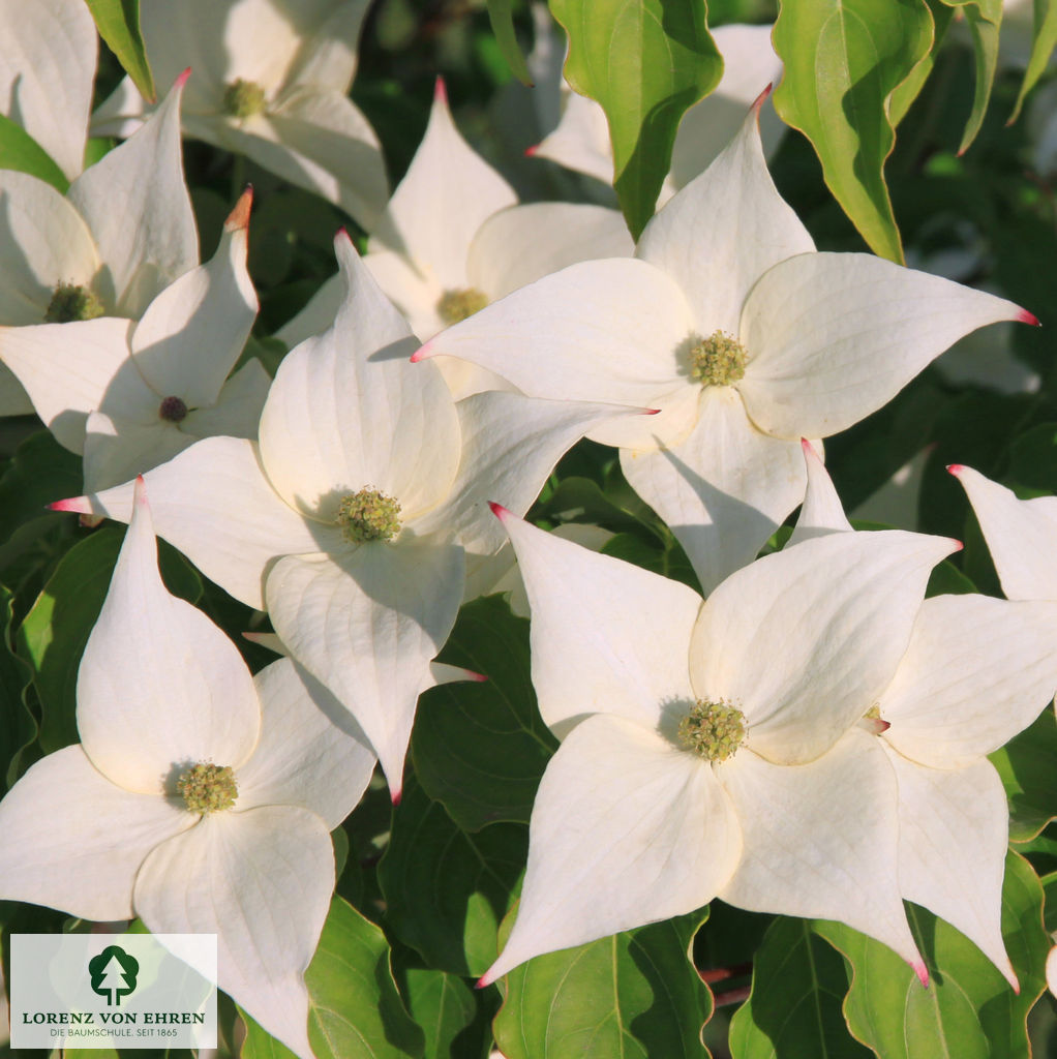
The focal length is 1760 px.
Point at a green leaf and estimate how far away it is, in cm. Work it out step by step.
Location: (483, 723)
Opposite edges: (477, 829), (491, 597)
Span in the image = sqrt((491 - 477)^2 + (829 - 597)^2) = 232 px
Physical span: about 3.6 cm
Distance = focal length * physical span / span in the image = 1760 * 3.6 / 232 = 27.3 cm
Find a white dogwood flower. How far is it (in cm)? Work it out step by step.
Location: (723, 351)
Opposite edges: (419, 359), (1032, 316)
Span in the image = sqrt((1032 - 419)^2 + (359 - 316)^2) = 615 px
Physical span: about 9.8 cm
Distance = focal length * physical span / span in the image = 1760 * 9.8 / 615 = 28.0 cm
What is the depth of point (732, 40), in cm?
34.6
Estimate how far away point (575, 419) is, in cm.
25.4
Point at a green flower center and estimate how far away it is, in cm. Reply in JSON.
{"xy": [712, 731], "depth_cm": 25.4}
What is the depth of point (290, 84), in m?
0.357
